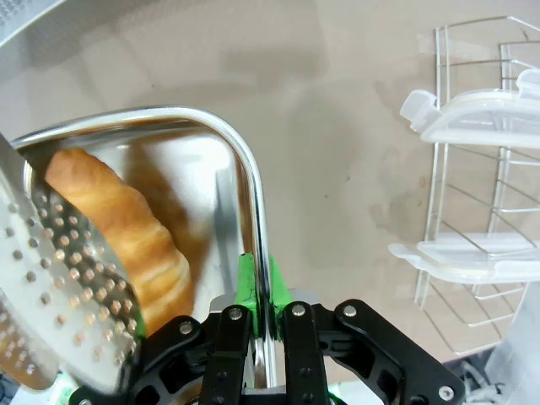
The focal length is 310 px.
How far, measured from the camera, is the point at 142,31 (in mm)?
223

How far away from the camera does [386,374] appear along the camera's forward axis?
0.265ft

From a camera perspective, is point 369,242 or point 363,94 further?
point 369,242

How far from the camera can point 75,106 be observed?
0.24 m

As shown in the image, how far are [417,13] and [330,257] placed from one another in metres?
0.25

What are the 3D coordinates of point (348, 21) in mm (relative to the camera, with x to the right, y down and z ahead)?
(64, -161, 226)

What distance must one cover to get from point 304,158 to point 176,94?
12.4 cm

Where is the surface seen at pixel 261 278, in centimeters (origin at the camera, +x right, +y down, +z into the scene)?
(-0.5, 3.0, 12.8)

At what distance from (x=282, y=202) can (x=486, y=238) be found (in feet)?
0.77

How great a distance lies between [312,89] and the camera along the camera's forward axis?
244mm

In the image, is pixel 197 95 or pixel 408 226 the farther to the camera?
pixel 408 226

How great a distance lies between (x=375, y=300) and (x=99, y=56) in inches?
14.59

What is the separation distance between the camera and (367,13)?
0.22 meters

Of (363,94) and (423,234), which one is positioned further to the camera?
(423,234)

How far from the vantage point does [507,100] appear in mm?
122

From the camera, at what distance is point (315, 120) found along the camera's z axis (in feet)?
0.83

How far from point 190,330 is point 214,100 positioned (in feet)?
0.66

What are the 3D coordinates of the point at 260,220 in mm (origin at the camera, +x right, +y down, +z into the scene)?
(-6, 5, 130)

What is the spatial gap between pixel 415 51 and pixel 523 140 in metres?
0.14

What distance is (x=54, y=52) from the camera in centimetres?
22.4

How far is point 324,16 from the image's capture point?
0.736ft
